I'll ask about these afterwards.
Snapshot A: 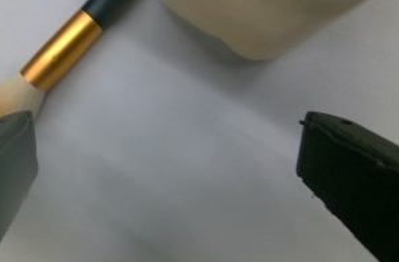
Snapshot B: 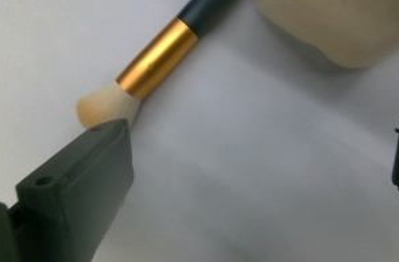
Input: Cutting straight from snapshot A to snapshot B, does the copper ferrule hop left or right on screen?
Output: Right
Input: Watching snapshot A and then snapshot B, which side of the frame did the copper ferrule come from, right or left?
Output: Left
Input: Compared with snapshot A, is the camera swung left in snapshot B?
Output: Yes
